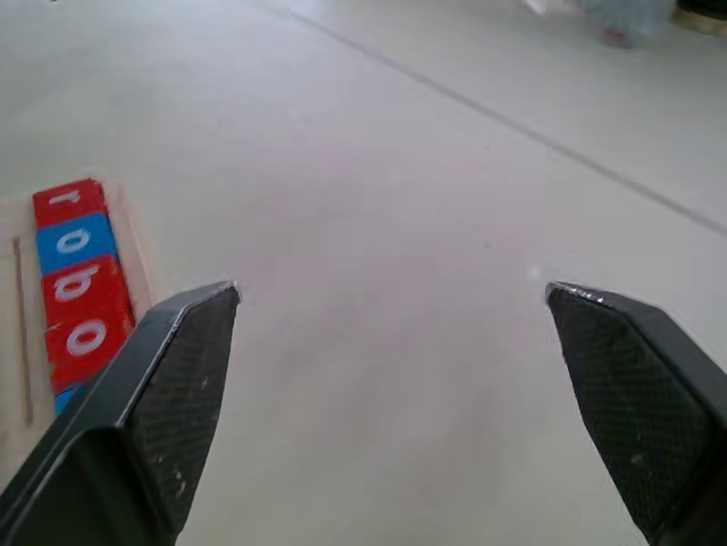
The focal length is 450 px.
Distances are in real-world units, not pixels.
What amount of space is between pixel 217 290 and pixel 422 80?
0.30m

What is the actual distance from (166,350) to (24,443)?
14.8cm

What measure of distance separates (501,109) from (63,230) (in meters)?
0.28

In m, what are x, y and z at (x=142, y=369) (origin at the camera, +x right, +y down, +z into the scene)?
(-0.030, 0.013, 0.062)

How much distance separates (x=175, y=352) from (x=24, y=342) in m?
0.17

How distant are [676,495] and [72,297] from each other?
0.697 ft

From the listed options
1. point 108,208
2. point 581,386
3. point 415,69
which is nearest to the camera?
point 581,386

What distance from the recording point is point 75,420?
0.06 m

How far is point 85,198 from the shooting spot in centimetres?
23.0

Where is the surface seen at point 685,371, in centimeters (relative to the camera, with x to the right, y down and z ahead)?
(4.5, 1.3, 6.1)

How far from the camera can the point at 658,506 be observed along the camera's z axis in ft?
0.21

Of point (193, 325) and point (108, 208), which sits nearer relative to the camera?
point (193, 325)

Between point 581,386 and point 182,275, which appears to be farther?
point 182,275

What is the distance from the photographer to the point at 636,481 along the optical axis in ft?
0.23

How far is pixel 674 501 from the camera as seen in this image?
62mm

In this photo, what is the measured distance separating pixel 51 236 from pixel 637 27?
0.44m

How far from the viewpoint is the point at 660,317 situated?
71 mm

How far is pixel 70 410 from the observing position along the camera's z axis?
5.7cm

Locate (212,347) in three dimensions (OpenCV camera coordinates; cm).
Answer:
(-2.7, 1.4, 8.2)

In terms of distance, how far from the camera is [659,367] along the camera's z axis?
2.52 inches

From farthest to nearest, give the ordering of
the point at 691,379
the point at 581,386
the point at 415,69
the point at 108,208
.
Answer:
the point at 415,69 > the point at 108,208 > the point at 581,386 > the point at 691,379

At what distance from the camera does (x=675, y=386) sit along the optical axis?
61 millimetres
